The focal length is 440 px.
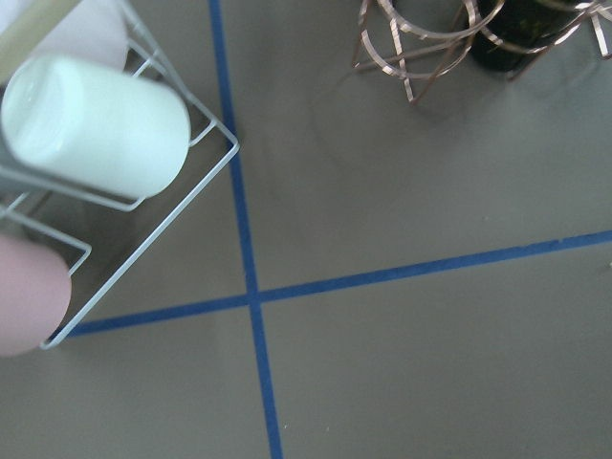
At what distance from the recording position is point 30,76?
0.227m

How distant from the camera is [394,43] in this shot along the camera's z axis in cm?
39.1

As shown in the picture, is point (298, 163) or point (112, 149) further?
point (298, 163)

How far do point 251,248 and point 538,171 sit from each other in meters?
0.257

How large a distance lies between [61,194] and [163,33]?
0.166 meters

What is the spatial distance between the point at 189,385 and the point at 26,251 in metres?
0.166

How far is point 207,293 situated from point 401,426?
0.646 feet

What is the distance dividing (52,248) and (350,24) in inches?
12.69

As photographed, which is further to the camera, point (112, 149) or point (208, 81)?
point (208, 81)

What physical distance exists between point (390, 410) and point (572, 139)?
28.2 centimetres

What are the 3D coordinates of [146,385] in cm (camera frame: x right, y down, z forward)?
(-13.3, 12.8, 37.0)

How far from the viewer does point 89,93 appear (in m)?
0.233

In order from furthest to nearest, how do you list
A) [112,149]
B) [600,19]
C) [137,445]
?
[600,19] > [137,445] > [112,149]

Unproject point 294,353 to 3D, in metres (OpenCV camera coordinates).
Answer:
(-0.010, 0.102, 0.373)

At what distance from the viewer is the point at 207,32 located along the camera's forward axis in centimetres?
39.2

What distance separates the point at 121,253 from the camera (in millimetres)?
377

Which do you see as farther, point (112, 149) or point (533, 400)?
point (533, 400)

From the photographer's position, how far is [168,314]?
14.75 inches

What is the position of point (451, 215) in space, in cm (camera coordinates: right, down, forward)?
(12.5, -1.4, 38.3)

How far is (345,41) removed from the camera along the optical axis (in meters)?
0.392

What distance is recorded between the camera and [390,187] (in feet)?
1.260

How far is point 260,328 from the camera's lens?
37.5 centimetres

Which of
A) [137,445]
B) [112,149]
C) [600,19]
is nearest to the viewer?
[112,149]
